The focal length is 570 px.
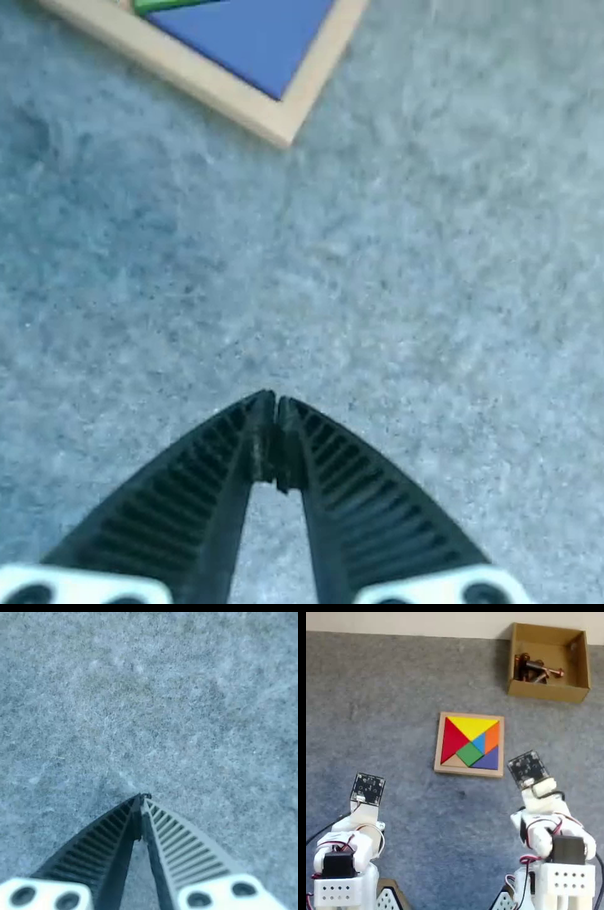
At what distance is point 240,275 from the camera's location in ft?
0.619

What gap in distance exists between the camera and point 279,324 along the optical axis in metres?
0.191

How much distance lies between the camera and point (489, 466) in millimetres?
204

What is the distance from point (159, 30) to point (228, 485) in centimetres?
14.8

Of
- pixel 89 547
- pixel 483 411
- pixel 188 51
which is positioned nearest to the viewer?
pixel 89 547

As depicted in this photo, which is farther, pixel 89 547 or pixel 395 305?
pixel 395 305

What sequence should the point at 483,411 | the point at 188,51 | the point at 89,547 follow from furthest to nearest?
the point at 483,411 → the point at 188,51 → the point at 89,547

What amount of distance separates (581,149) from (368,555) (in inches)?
7.73

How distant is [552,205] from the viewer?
0.216 meters

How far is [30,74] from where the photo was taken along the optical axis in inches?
7.10

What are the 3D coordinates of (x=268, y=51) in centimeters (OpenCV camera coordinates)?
(-1.1, -8.3, 18.8)

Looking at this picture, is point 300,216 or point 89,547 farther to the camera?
point 300,216

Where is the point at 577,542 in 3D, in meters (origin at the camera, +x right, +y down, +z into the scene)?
(0.103, 0.090, 0.210)

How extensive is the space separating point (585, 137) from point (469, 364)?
10.2 cm

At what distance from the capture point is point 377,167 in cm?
20.2

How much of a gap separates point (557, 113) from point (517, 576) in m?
0.175

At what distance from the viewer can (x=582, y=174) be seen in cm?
22.0

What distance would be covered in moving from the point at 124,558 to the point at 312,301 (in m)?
0.122

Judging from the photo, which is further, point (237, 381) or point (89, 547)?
point (237, 381)

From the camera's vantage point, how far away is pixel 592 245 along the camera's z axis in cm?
21.9

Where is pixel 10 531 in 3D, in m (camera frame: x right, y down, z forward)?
(-0.086, 0.068, 0.170)

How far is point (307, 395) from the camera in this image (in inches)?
7.56

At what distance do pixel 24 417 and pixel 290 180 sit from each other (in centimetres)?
11.2
